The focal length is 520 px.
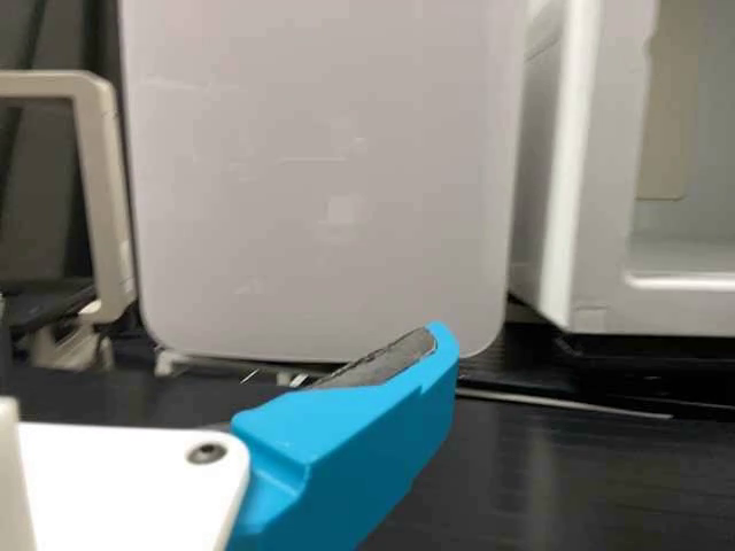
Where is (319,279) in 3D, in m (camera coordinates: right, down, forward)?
(-0.034, 0.004, 0.371)

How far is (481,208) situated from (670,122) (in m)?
0.362

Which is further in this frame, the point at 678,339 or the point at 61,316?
the point at 61,316

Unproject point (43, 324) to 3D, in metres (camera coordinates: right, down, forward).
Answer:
(-0.298, 0.046, 0.479)

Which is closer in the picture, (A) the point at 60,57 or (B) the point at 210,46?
(B) the point at 210,46

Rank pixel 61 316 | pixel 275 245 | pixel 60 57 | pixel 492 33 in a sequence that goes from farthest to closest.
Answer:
pixel 60 57
pixel 61 316
pixel 275 245
pixel 492 33

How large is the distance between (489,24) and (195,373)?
1.065 ft

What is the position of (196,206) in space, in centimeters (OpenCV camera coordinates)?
(-12.4, -5.0, 37.9)

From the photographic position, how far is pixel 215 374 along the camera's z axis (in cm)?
40.6

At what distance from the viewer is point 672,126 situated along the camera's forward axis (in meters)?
0.567

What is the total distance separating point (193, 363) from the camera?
16.09 inches

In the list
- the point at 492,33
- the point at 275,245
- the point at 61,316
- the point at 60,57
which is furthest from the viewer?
the point at 60,57

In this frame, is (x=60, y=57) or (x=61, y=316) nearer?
(x=61, y=316)

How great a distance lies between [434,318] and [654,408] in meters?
0.151

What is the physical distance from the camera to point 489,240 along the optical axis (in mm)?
344

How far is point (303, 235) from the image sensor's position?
367 millimetres

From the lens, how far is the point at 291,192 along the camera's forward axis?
363 millimetres

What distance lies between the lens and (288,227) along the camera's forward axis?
0.369m

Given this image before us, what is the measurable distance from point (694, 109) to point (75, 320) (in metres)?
0.685

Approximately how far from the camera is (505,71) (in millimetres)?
320

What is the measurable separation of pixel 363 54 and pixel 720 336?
0.947ft

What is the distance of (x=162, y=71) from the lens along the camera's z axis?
363 millimetres

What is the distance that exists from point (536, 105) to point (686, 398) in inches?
8.62
